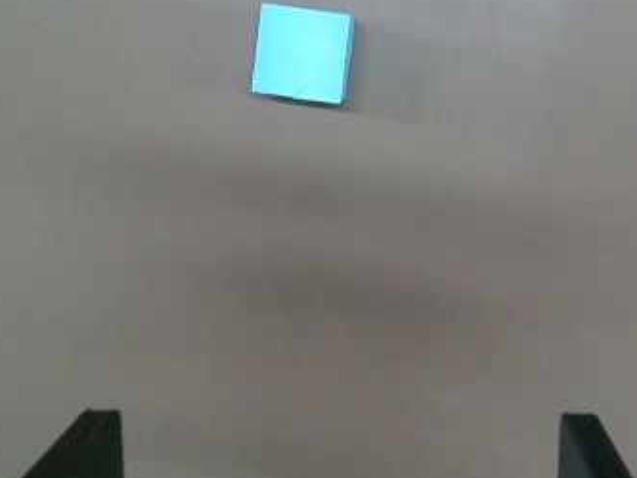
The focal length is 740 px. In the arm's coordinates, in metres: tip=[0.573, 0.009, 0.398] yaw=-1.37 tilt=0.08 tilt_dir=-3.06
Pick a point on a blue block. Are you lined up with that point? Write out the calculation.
Blue block: pixel (301, 64)
Going straight down, the gripper lands at: (382, 138)
Gap right in the image ≈ -0.054 m
Gap up in the image ≈ 0.059 m
Image right, in the arm's axes = (cos(yaw), sin(yaw)) = (cos(-1.37), sin(-1.37)) = (0.199, -0.980)
Image up, in the arm's axes = (-sin(yaw), cos(yaw)) = (0.980, 0.199)
Move = gap right × image right + gap up × image up = -0.054 × (0.199, -0.980) + 0.059 × (0.980, 0.199) = (0.047, 0.065) m
Goal = tip + move = (0.573, 0.009) + (0.047, 0.065) = (0.620, 0.074) m
Distance to move = √(0.047² + 0.065²) = 0.080 m
Lined up (within 0.02 m)? 0.080 ≥ 0.02, so no
